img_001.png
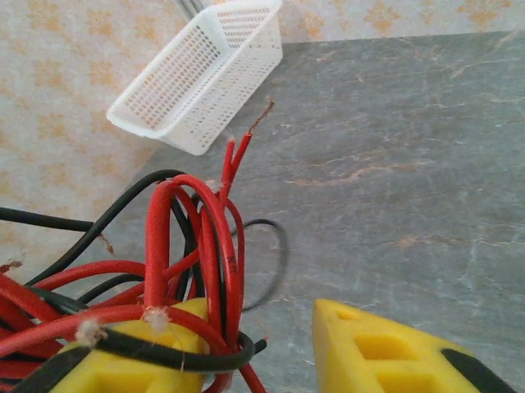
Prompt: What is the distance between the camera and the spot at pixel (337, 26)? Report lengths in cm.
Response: 57.9 cm

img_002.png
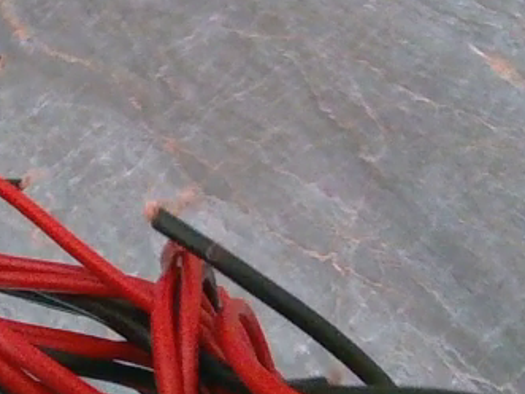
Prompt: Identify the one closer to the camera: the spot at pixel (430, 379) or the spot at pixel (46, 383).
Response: the spot at pixel (46, 383)

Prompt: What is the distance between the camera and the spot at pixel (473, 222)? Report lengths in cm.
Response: 35.6 cm

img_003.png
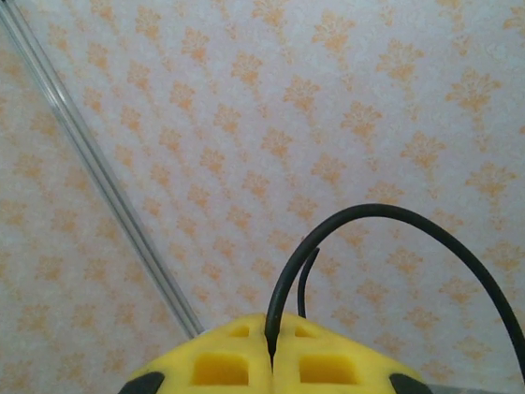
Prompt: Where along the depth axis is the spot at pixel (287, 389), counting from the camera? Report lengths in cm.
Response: 5.9 cm

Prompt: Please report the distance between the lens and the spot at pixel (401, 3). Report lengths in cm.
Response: 42.1 cm

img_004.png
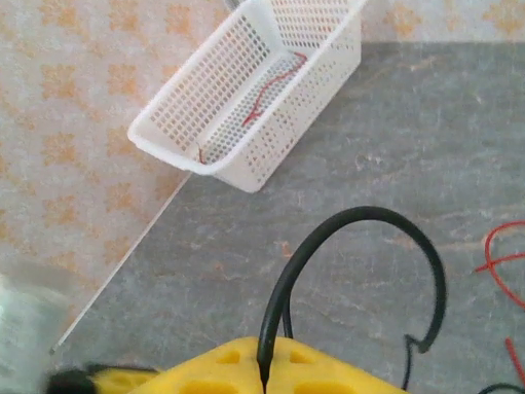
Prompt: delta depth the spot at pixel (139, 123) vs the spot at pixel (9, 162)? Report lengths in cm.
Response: 8.8 cm

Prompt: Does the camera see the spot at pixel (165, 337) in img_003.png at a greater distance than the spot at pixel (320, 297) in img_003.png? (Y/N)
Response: Y

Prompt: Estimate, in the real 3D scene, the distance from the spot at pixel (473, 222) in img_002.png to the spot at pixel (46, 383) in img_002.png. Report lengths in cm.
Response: 30.9 cm

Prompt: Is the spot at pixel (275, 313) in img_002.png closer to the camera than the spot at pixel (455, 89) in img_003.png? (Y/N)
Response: Y

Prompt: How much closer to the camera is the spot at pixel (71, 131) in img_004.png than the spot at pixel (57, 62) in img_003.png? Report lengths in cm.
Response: 13.5 cm

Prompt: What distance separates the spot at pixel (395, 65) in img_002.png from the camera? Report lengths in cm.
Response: 40.6 cm

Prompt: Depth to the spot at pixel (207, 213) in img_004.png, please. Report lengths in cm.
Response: 59.2 cm

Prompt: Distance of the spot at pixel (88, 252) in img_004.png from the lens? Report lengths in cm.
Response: 65.9 cm

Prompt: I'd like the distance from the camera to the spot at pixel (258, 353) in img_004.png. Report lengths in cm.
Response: 8.0 cm

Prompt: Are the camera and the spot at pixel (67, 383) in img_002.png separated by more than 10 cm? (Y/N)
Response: N

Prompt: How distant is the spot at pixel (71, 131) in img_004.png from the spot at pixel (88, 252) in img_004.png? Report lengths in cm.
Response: 19.8 cm

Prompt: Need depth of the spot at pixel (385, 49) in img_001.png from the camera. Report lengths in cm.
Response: 52.8 cm

